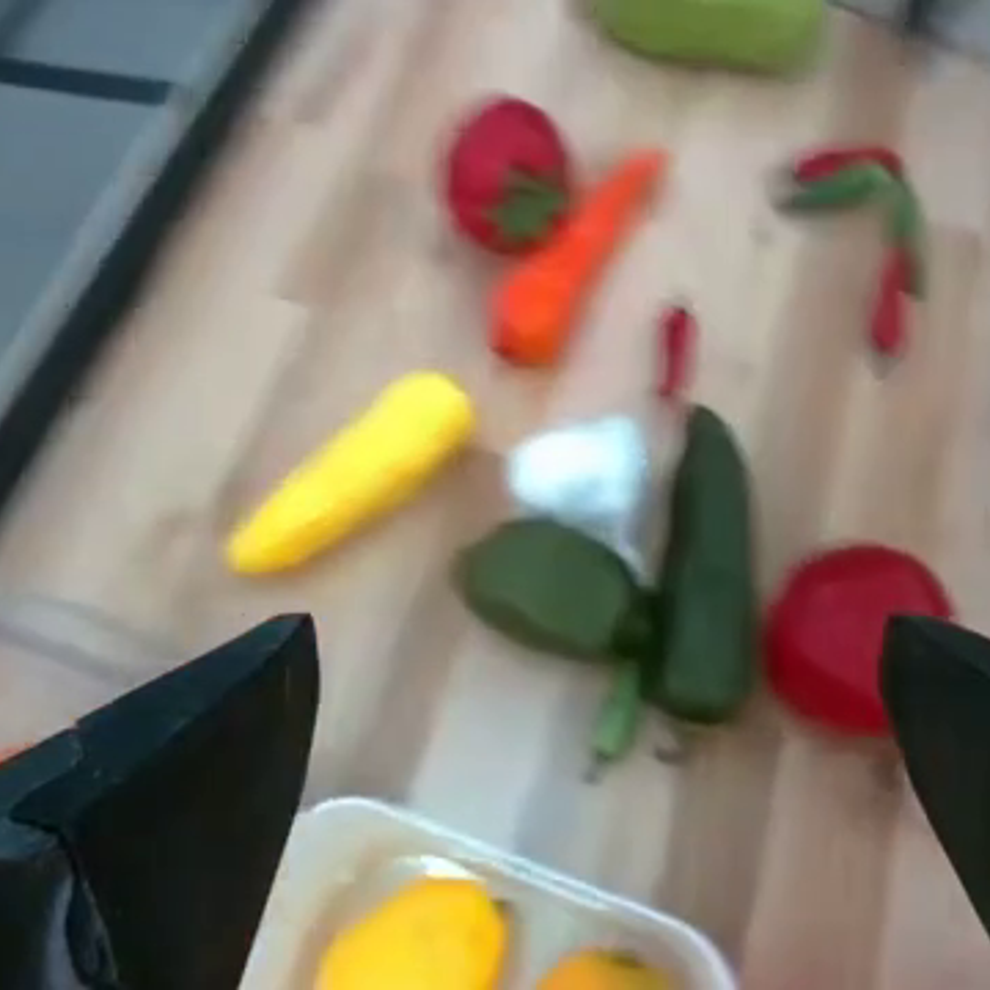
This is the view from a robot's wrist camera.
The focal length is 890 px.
If the picture were mirrored vertically, on which side of the red tomato at (867, 581) would the yellow squash at (378, 463) show up, left or right?
A: right
B: left
B
If this photo were mirrored left-to-right, would the yellow squash at (378, 463) then appear to the left of the red tomato at (867, 581)?
A: no
B: yes
A
